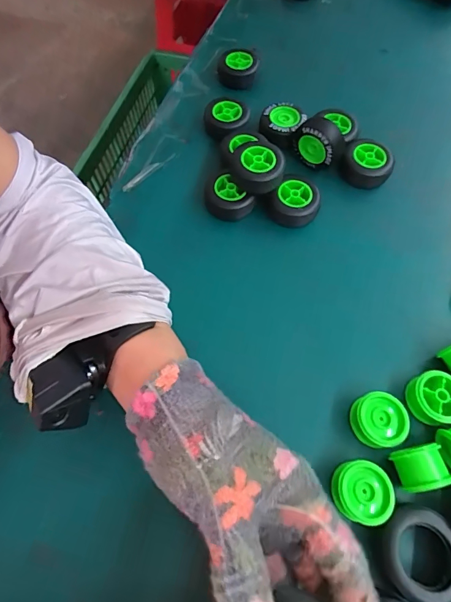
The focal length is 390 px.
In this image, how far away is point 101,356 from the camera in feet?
0.829

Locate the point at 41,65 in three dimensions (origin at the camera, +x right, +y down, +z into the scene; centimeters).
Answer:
(-84.2, -108.5, 164.4)

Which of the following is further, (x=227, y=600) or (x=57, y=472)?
(x=57, y=472)

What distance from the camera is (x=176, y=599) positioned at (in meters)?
0.268

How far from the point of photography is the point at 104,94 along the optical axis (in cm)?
156.8

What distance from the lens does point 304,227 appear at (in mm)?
365

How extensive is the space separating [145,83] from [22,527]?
0.929m

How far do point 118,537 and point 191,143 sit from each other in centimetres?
34.3

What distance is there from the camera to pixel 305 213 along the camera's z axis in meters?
0.342

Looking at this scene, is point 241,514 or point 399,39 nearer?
point 241,514

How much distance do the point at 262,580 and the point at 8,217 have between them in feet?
0.914

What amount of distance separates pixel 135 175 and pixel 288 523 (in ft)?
1.016

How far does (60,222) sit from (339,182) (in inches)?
10.09

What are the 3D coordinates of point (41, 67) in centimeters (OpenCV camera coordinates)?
(-84.0, -107.4, 164.1)

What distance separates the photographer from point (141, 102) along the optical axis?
2.953 feet

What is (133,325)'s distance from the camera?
25.0cm

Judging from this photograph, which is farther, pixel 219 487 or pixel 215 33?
pixel 215 33

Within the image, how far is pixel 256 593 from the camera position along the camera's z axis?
195 mm

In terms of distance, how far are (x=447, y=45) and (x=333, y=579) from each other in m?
0.569

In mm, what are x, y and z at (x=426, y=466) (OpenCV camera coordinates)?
(122, 97, 261)

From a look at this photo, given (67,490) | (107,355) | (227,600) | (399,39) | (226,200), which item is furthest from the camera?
(399,39)

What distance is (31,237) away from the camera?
28.1 centimetres

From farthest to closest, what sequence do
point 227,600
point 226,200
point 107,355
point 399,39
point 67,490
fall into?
point 399,39
point 226,200
point 67,490
point 107,355
point 227,600
